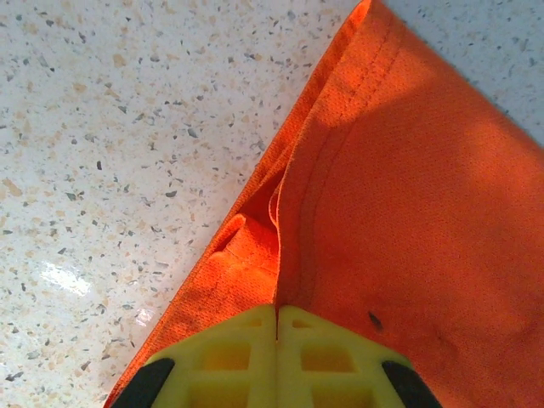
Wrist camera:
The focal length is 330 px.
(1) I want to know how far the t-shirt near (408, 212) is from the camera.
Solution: approx. 15cm
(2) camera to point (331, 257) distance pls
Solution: approx. 14cm
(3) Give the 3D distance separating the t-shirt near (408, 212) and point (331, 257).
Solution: approx. 4cm
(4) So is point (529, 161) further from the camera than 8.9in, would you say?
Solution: no
